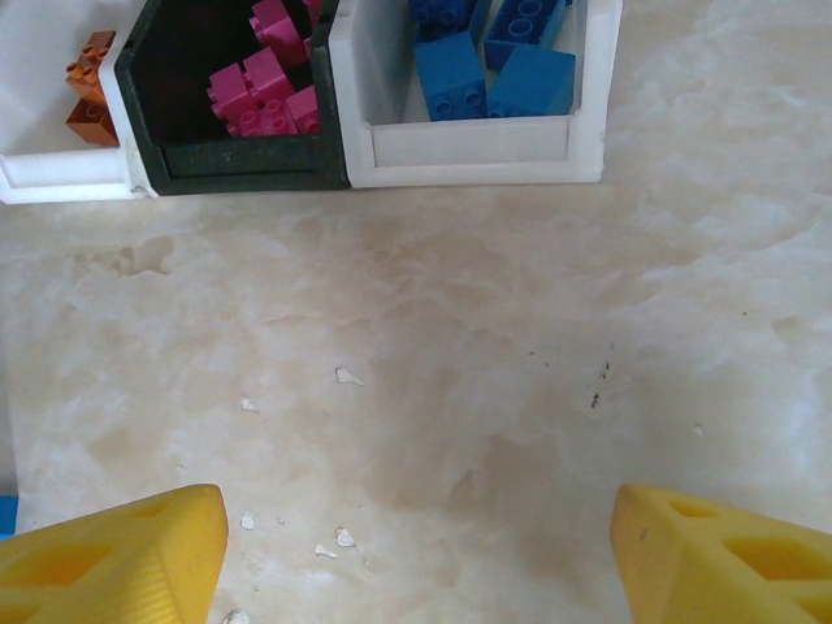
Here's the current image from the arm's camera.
Input: How far across, left or right, is the white bin at (394, 148) from the jaws? A rough figure will do.
Output: 10 mm to the left
Input: How far away along the pointing direction is the blue lego at (524, 22) from the gripper fingertips? A rough figure will do.
Output: 255 mm
Input: Would the white bin at (394, 148) remain out ahead of the end effector after it moves 110 mm forward?
Output: yes
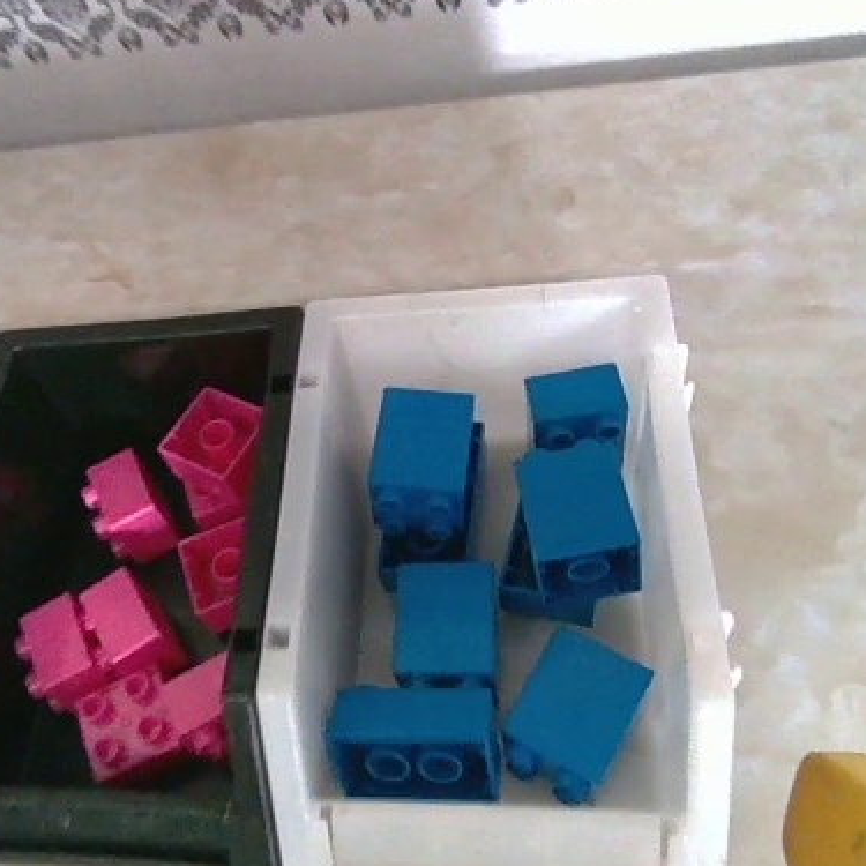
Input: How far across, left or right, is the six-stud blue brick at (580, 402) from the jaws? A rough figure will do.
Output: 81 mm to the right
Input: How far away along the pointing direction is the six-stud blue brick at (580, 402) from the gripper fingertips? A rough figure will do.
Output: 212 mm
Input: Would the blue lego at (571, 719) remain out ahead of the end effector after it moves 300 mm forward?
Output: no
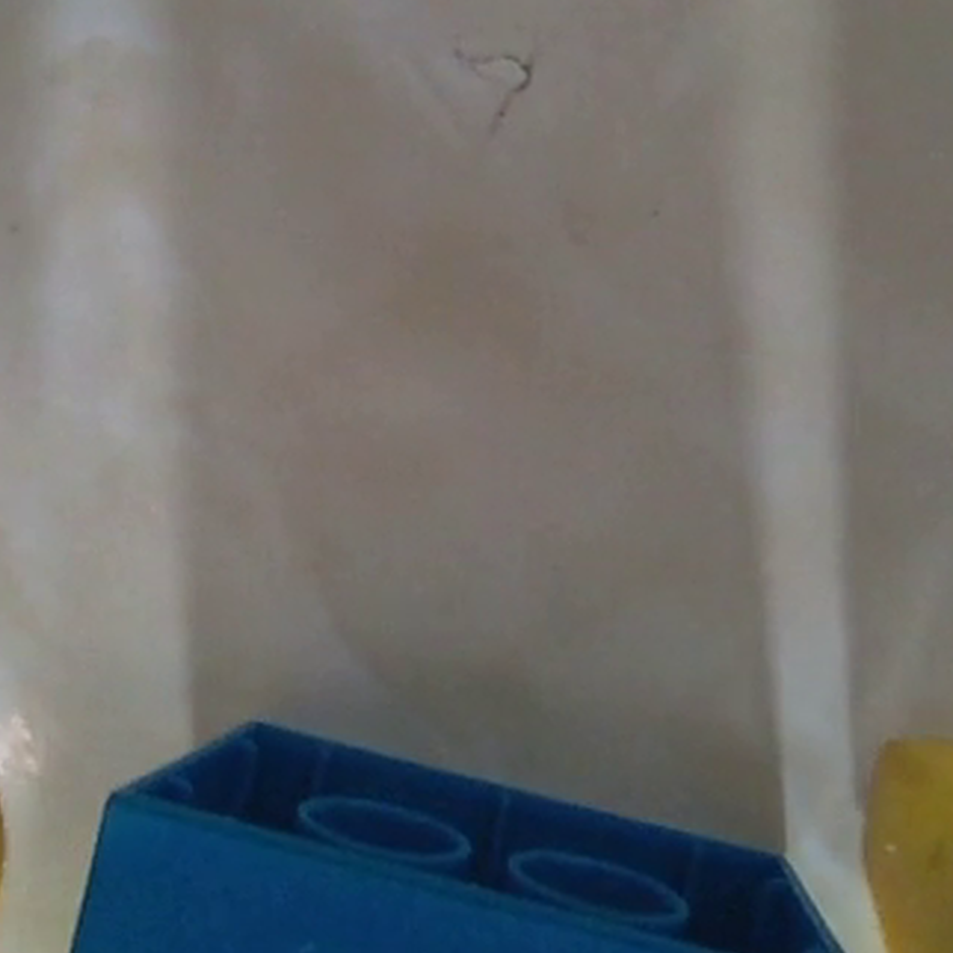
Input: How far across, left or right, is the blue lego at (300, 898) from the jaws? A rough figure will do.
Output: 8 mm to the left
